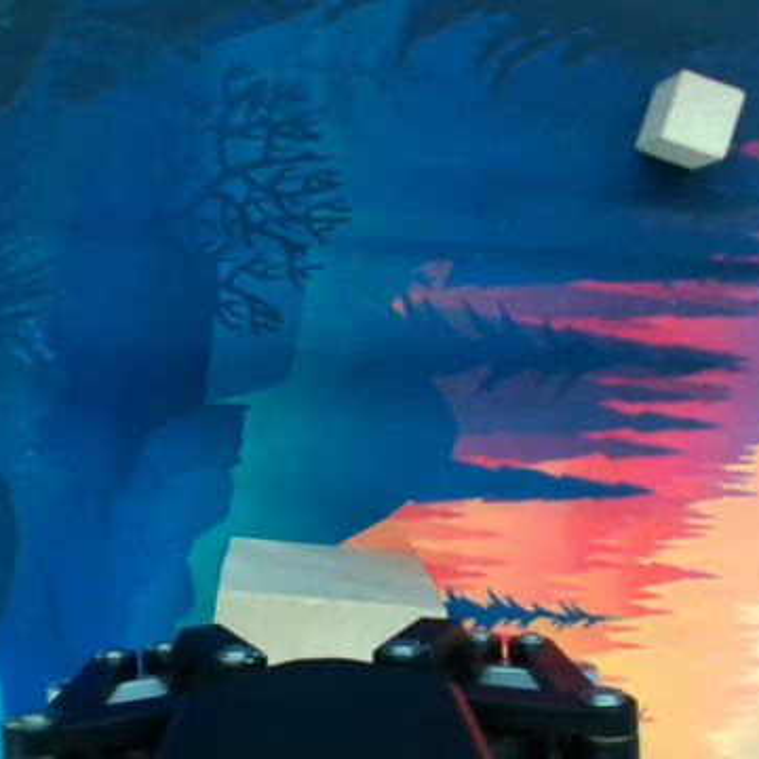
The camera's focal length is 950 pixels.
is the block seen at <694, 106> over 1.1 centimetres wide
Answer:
Yes
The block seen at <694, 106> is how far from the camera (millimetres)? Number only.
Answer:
274
